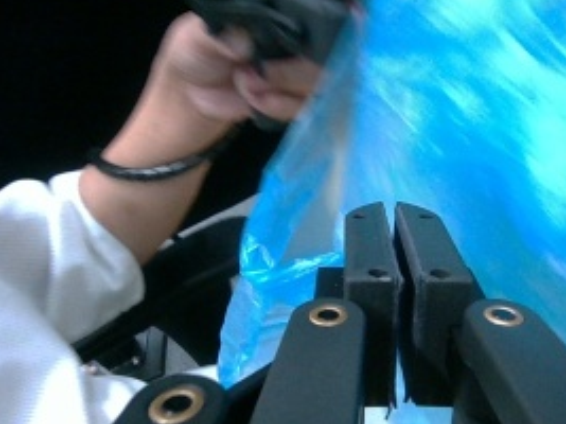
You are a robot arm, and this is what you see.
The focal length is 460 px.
The spot at pixel (x=68, y=49) or the spot at pixel (x=160, y=280): which one is farther away from the camera?
Answer:
The spot at pixel (x=68, y=49).
How far would I have to move to get from the spot at pixel (x=170, y=11) to the spot at pixel (x=11, y=325) in a straight line? In cm, please.
Answer:
90.1cm.
Could you work out the distance between the spot at pixel (x=160, y=280) and the spot at pixel (x=359, y=285)? In cm, please.
Answer:
44.3cm.
How far away from the viewer does the spot at pixel (x=11, y=325) sit? In cm, please.
Answer:
33.8cm.
is the spot at pixel (x=170, y=11) further away than 200cm from cam
(Y/N)
Answer:
N.
How far apart are the spot at pixel (x=111, y=274) and the spot at pixel (x=41, y=45) in real space, point to point? In cm, please.
Answer:
81.4cm.
Find the distance between the spot at pixel (x=359, y=285) and the camera. In cm, please.
Answer:
7.6cm.
Depth check: which is nearer the camera, the spot at pixel (x=111, y=274) or the spot at pixel (x=41, y=45)?
Answer:
The spot at pixel (x=111, y=274).
